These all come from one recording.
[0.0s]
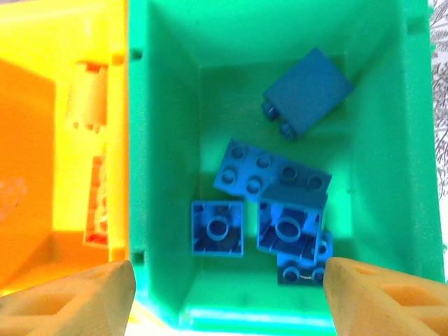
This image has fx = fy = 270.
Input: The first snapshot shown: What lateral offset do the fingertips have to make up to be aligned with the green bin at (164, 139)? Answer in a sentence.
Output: The lateral move that lines the hand up with the green bin at (164, 139) is 3.0 cm to the left.
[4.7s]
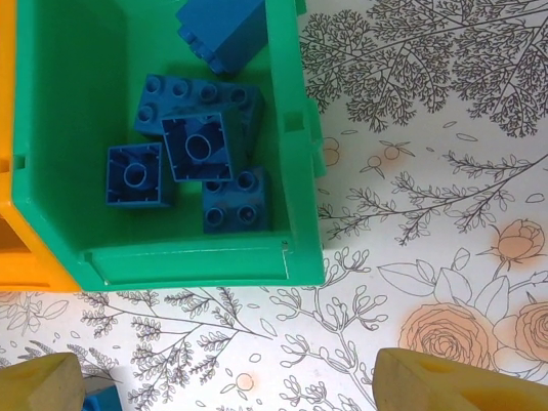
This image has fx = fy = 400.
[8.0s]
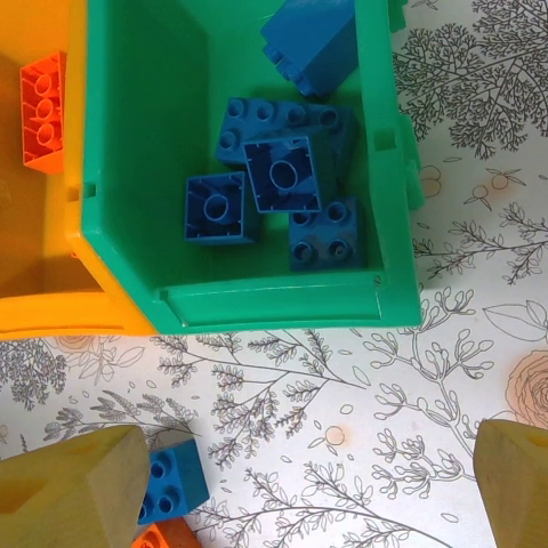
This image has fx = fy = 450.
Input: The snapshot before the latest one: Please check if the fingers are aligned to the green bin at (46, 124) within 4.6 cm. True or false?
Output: False
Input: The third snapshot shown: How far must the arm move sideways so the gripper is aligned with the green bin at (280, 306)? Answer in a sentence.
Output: The arm's lateral step to align the jaws with the green bin at (280, 306) is 1.1 cm to the left.
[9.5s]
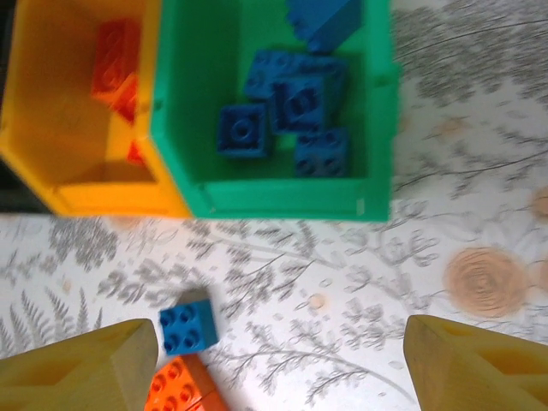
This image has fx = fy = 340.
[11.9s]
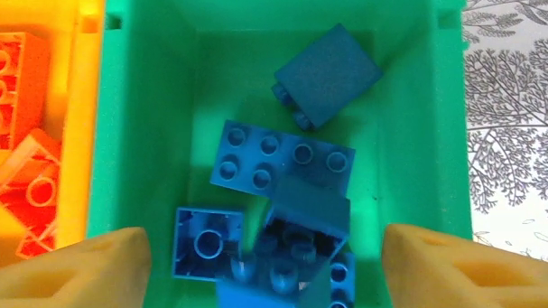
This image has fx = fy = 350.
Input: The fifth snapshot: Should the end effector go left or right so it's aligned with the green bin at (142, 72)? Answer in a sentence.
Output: Compared with the jaws, the green bin at (142, 72) is off to the left.
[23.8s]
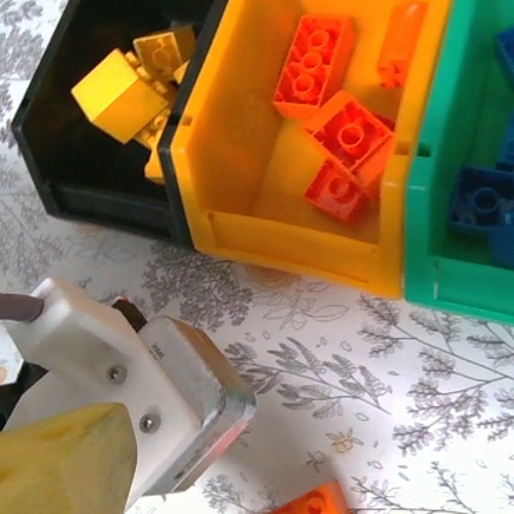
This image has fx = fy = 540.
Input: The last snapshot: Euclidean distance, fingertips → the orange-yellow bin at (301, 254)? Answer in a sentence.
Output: The orange-yellow bin at (301, 254) is located 18.2 cm from the end effector's fingertips.
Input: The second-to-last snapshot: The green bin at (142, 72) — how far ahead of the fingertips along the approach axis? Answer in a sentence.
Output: Projected onto the approach axis, the distance from the fingertips to the green bin at (142, 72) comes to 5.5 cm.
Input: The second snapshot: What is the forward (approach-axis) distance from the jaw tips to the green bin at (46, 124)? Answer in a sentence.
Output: The green bin at (46, 124) lies ahead of the gripper tips, along the gripper axis, by 10.4 cm.
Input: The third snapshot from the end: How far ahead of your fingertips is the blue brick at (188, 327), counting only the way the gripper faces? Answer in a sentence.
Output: The fingertips would come level with the blue brick at (188, 327) after a forward move of 9.8 cm.
